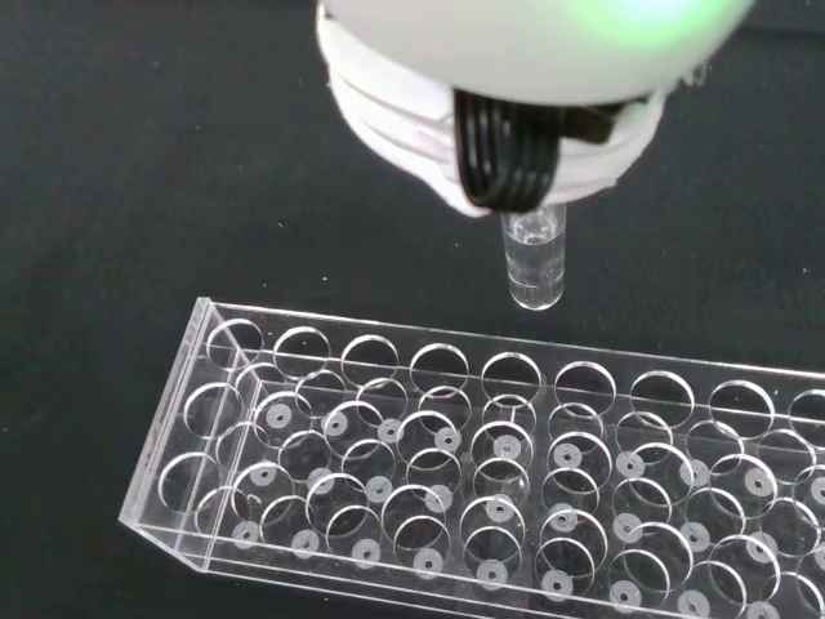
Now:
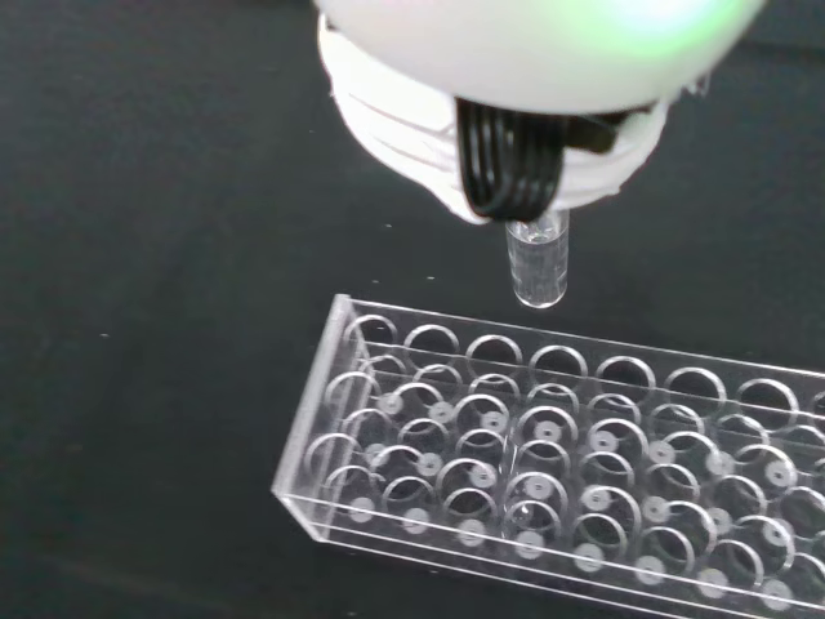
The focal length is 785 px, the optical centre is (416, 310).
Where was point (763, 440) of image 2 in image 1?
[740, 448]
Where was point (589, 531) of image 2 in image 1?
[555, 559]
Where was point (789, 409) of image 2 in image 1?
[766, 412]
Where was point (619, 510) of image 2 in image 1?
[586, 533]
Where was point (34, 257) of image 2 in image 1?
out of view
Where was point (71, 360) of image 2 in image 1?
out of view
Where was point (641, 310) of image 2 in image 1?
[602, 310]
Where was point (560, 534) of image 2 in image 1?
[520, 562]
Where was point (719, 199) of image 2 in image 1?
[682, 188]
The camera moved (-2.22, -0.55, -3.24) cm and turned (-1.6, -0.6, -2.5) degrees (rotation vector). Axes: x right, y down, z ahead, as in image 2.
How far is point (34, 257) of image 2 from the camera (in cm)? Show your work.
Same point in image 1: out of view, so can't triangulate
Depth by eye ≈ 41.0 cm
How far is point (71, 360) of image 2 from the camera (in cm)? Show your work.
Same point in image 1: out of view, so can't triangulate
Depth by eye ≈ 38.0 cm
